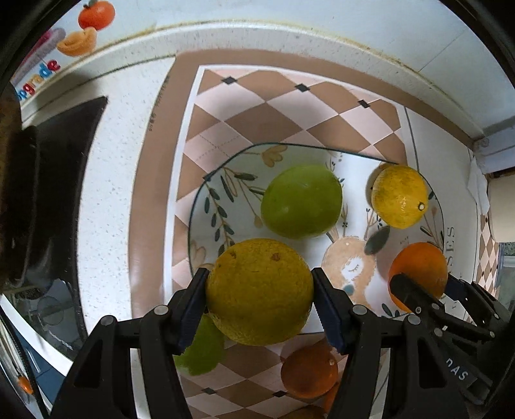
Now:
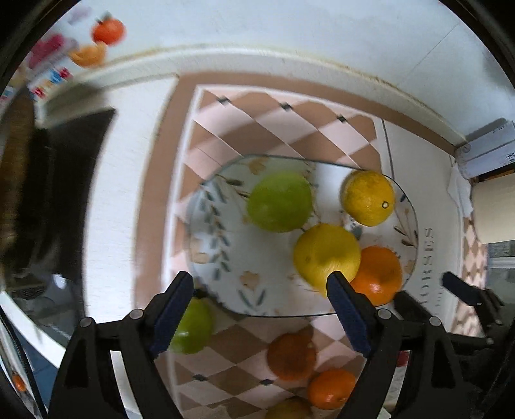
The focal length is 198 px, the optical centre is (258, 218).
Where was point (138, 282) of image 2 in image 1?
[135, 293]
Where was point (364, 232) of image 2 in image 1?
[391, 233]
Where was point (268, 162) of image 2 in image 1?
[285, 152]
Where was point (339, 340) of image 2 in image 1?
hidden
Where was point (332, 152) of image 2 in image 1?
[355, 141]
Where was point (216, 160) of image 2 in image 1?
[221, 149]
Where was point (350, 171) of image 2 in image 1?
[378, 164]
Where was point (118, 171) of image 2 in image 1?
[110, 166]
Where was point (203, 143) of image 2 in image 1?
[206, 130]
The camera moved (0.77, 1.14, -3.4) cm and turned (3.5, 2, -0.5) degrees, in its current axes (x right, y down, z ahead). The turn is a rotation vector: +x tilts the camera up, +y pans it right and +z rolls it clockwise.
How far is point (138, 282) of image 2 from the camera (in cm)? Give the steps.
Same point in image 1: (135, 293)
Lens distortion: too large to triangulate
Estimated depth ≈ 18.9 cm
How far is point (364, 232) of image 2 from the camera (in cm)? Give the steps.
Same point in image 1: (391, 233)
Lens distortion: too large to triangulate
Estimated depth ≈ 21.3 cm
